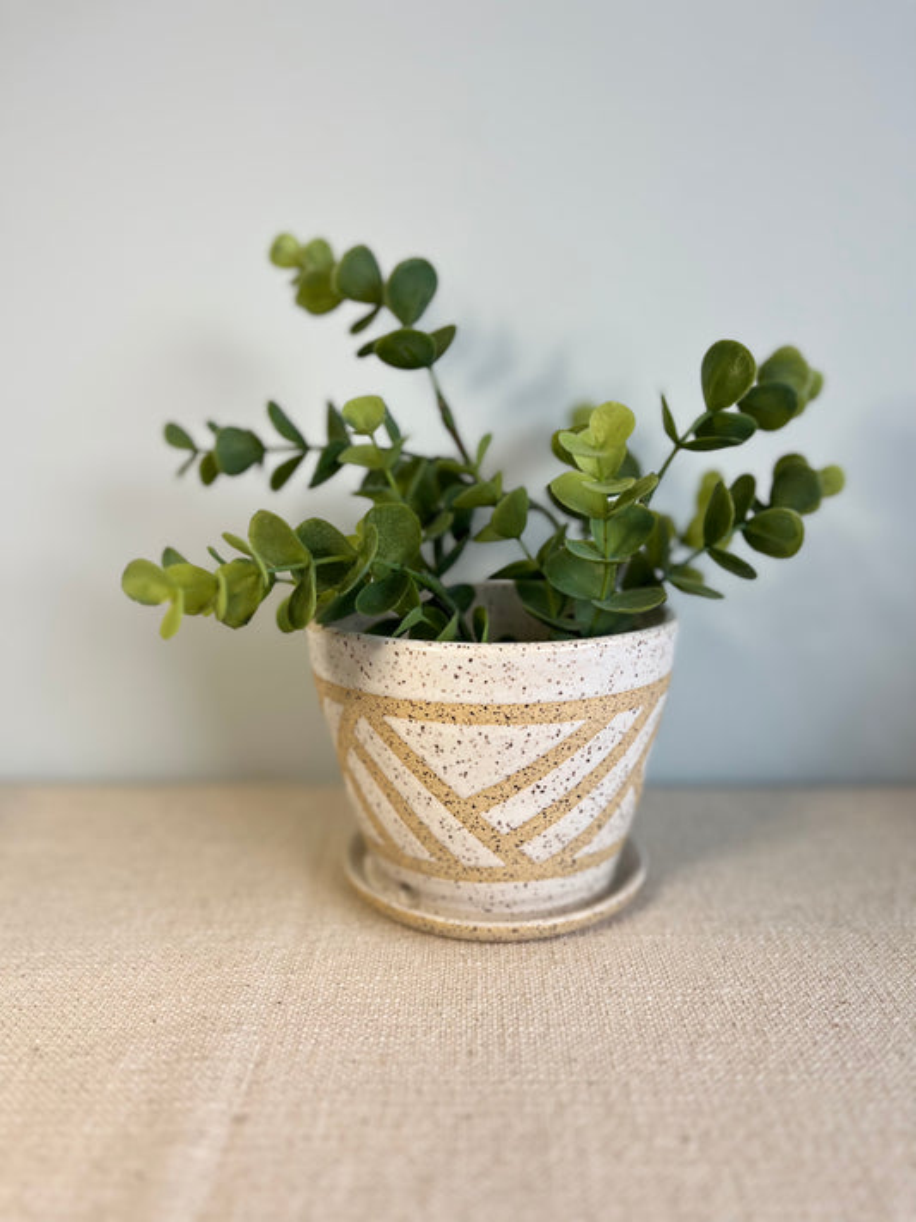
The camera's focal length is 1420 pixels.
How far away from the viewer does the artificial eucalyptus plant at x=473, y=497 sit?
0.509m
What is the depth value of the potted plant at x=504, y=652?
0.471m
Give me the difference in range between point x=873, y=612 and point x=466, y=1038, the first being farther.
0.187m
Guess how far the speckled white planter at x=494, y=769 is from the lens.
0.484m
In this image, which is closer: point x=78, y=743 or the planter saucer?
the planter saucer
